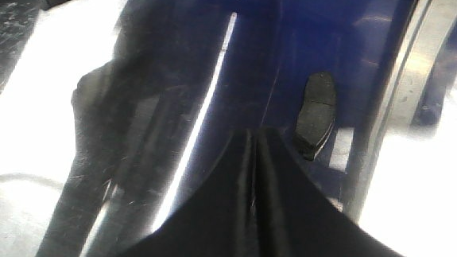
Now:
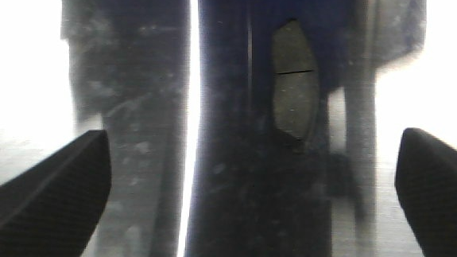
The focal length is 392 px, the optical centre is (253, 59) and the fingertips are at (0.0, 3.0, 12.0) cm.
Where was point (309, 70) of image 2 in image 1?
[332, 105]
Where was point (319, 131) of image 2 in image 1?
[327, 150]
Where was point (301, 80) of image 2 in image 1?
[324, 109]
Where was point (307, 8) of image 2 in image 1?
[337, 71]
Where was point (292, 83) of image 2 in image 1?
[316, 109]
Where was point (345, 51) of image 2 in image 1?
[361, 106]
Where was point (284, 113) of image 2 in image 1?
[305, 125]
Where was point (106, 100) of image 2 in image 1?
[168, 80]
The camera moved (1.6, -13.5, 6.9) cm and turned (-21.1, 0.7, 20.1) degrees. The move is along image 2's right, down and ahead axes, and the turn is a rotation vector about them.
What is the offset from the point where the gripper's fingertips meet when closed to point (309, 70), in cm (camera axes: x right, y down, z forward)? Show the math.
Match in image 1: (332, 105)
Lens distortion: small
With the camera's turn undone = (332, 105) rotated by (21.1, -0.7, -20.1) degrees = (315, -69)
Disparity in y = -69 − 70 = -139 px
Pixels from centre = -69 − 59 = -128 px
Depth = (focal length × move down − pixels from centre × move ahead) ÷ disparity = (392 × (-13.5) − (-128) × 6.9) ÷ (-139) = (-5292 − (-883.2)) ÷ (-139) = -4408.8 ÷ (-139) = 31.7 cm
Right of the camera = (x − centre x) × depth ÷ focal length = (309 − 253) × 31.7 ÷ 392 = 4.5 cm
Down from the camera = (y − centre y) × depth ÷ focal length = (70 − 59) × 31.7 ÷ 392 = 0.9 cm
Offset = (right, down, depth) − fingertips = (4.5, 0.9, 31.7) − (0.0, 3.0, 12.0) = (4.5, -2.1, 19.7) cm
Between the fingers? no
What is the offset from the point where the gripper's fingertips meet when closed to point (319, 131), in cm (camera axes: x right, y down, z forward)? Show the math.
Match in image 1: (327, 150)
Lens distortion: small
With the camera's turn undone = (327, 150) rotated by (21.1, -0.7, -20.1) degrees = (323, -23)
Disparity in y = -23 − 131 = -154 px
Pixels from centre = -23 − 59 = -82 px
Depth = (focal length × move down − pixels from centre × move ahead) ÷ disparity = (392 × (-13.5) − (-82) × 6.9) ÷ (-154) = (-5292 − (-565.8)) ÷ (-154) = -4726.2 ÷ (-154) = 30.7 cm
Right of the camera = (x − centre x) × depth ÷ focal length = (319 − 253) × 30.7 ÷ 392 = 5.2 cm
Down from the camera = (y − centre y) × depth ÷ focal length = (131 − 59) × 30.7 ÷ 392 = 5.6 cm
Offset = (right, down, depth) − fingertips = (5.2, 5.6, 30.7) − (0.0, 3.0, 12.0) = (5.2, 2.6, 18.7) cm
Between the fingers? no
